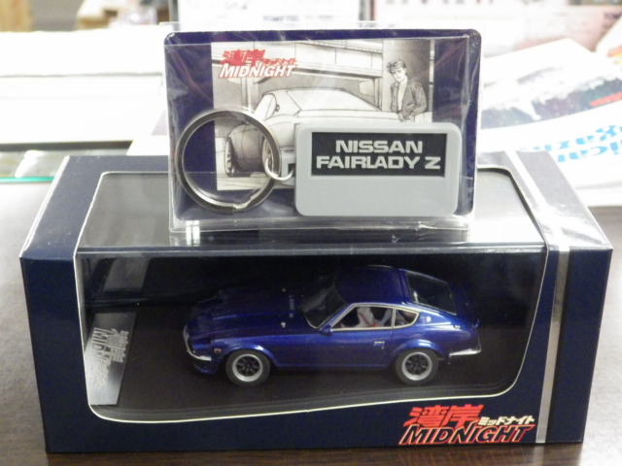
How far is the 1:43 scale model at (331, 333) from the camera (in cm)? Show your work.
Endpoints: (184, 326), (477, 326)
Actual size ≈ 9.7 cm
Size in the image = 477 − 184 = 293 px
Focal length ≈ 1060 px
Distance from the camera = focal length × actual size / size in the image = 1060 × 9.7 / 293 = 35.1 cm
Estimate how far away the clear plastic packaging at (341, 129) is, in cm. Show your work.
Endpoints: (167, 121), (478, 121)
Actual size ≈ 8.8 cm
Size in the image = 478 − 167 = 311 px
Distance from the camera = focal length × actual size / size in the image = 1060 × 8.8 / 311 = 30.0 cm
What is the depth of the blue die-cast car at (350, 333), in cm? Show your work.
Endpoints: (185, 325), (477, 325)
Actual size ≈ 9.6 cm
Size in the image = 477 − 185 = 292 px
Distance from the camera = focal length × actual size / size in the image = 1060 × 9.6 / 292 = 34.8 cm
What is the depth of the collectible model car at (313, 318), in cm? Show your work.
Endpoints: (185, 325), (477, 325)
Actual size ≈ 9.6 cm
Size in the image = 477 − 185 = 292 px
Distance from the camera = focal length × actual size / size in the image = 1060 × 9.6 / 292 = 34.8 cm
